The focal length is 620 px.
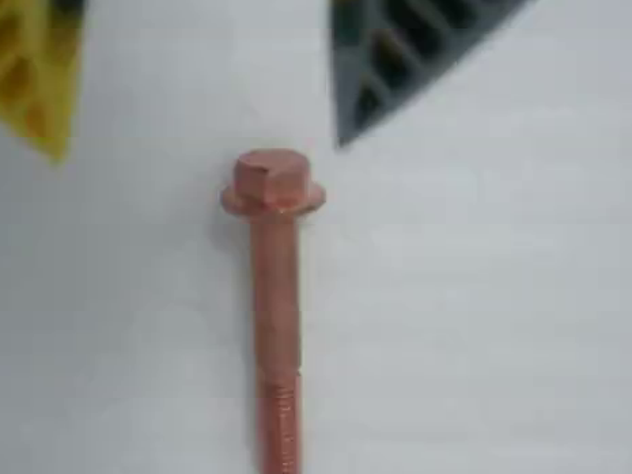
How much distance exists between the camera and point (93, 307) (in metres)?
0.214

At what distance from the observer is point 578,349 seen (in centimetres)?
22.6

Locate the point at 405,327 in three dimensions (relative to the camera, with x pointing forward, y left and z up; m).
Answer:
(0.223, -0.032, -0.033)

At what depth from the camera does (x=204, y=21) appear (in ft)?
0.694

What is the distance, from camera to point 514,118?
0.220 m

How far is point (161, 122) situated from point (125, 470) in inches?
4.85

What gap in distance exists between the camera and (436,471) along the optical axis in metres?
0.223

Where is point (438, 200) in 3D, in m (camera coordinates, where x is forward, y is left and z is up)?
(0.221, -0.043, 0.013)

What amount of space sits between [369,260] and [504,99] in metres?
0.073

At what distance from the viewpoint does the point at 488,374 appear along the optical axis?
22.5cm

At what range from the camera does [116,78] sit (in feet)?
0.698

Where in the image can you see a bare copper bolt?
(276, 336)

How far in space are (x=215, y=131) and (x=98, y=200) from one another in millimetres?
47

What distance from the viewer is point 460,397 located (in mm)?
224

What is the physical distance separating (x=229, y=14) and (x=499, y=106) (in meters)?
0.098
